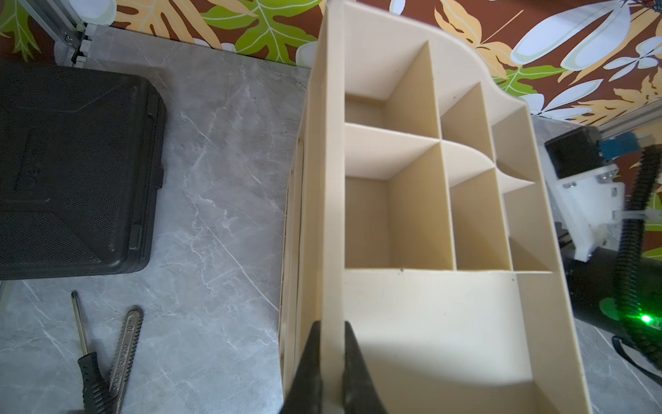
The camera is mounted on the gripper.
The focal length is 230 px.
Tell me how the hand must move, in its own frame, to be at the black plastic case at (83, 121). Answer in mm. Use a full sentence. You'd move 284 millimetres to the left, 47 millimetres up and 219 millimetres forward.
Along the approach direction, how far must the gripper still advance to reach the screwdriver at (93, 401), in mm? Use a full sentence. The approach depth from the fingertips to the screwdriver at (93, 401) is about 69 millimetres.
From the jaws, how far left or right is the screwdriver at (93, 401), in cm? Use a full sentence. To line the gripper up with the screwdriver at (93, 401), it needs to move 25.0 centimetres to the left.
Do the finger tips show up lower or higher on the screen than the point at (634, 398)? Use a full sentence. In the picture, the finger tips appear higher than the point at (634, 398).
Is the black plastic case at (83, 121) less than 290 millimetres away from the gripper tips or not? no
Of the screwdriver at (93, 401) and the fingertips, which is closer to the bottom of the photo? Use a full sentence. The screwdriver at (93, 401) is nearer the bottom of the photo than the fingertips.
